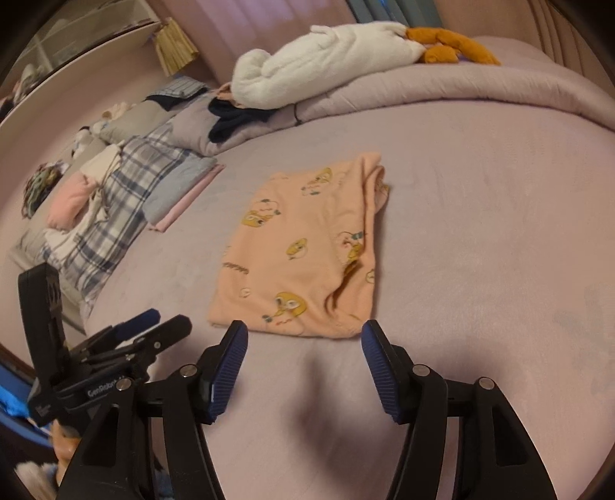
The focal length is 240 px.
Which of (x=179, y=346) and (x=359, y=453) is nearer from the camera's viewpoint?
(x=359, y=453)

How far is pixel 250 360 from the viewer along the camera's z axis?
19.3 cm

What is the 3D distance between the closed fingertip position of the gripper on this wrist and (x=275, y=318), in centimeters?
7.0

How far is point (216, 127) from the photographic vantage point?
2.055ft

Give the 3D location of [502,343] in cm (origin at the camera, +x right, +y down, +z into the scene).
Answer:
(13.1, 5.3, 11.5)

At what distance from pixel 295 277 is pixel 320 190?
112 millimetres

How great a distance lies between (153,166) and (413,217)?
2.771 ft

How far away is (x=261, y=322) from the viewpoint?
195mm

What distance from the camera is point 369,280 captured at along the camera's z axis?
171mm

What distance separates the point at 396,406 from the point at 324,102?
0.610 meters

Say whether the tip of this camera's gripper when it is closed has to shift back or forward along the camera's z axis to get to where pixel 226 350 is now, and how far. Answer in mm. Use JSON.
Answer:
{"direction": "back", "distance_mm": 42}

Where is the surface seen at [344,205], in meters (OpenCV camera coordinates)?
(0.030, -0.049, 0.189)

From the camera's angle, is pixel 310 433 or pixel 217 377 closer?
pixel 217 377

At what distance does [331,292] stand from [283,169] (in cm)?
31.6

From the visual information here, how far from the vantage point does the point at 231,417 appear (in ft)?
0.536

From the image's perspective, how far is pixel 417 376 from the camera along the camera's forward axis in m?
0.071

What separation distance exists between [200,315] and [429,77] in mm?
591

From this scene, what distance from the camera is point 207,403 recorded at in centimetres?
6.4

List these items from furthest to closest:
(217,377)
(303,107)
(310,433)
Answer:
(303,107) > (310,433) > (217,377)

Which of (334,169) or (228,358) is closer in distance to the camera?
(228,358)

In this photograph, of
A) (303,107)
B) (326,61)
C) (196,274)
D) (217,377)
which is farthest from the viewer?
(303,107)

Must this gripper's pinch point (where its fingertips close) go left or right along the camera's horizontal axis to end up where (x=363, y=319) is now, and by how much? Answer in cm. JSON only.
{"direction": "right", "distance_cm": 3.7}

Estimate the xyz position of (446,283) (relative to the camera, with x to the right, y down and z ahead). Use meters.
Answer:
(0.107, 0.014, 0.162)

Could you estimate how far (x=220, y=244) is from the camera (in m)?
0.338

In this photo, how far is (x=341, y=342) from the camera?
0.563ft

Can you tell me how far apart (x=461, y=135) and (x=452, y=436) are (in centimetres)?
37.2

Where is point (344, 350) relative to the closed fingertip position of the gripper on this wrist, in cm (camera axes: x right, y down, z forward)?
(2.5, 2.6, 3.7)
